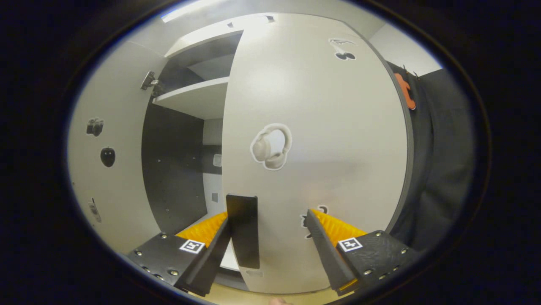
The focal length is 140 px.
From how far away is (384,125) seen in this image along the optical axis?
0.423 ft

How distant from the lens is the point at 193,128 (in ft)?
1.313

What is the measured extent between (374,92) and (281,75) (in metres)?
0.131

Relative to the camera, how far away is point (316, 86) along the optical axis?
0.136 metres

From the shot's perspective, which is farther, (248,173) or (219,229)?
(248,173)

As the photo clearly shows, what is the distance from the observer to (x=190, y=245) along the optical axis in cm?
6.1

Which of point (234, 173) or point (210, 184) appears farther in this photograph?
point (210, 184)

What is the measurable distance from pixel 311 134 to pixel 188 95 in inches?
10.49

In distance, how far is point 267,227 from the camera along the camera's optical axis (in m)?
0.148

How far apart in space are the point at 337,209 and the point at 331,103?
14.2 centimetres

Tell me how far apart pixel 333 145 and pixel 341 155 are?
1.6 centimetres

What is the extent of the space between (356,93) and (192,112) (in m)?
0.424

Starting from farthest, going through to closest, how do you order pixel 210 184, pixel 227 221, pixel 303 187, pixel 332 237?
pixel 210 184
pixel 303 187
pixel 227 221
pixel 332 237

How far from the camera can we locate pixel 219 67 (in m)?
0.326

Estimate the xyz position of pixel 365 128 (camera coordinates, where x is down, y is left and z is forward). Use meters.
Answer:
(-0.036, -0.114, 0.132)

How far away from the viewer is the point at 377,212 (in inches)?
5.23

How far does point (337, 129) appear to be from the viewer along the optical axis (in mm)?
136

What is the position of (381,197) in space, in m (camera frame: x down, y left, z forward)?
(0.064, -0.149, 0.132)

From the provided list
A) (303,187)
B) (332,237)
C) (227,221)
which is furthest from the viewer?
(303,187)

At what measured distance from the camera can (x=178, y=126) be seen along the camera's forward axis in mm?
328

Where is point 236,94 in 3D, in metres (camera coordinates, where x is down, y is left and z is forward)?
(-0.084, 0.042, 0.146)

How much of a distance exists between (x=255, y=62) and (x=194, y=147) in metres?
0.380

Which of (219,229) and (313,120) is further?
(313,120)
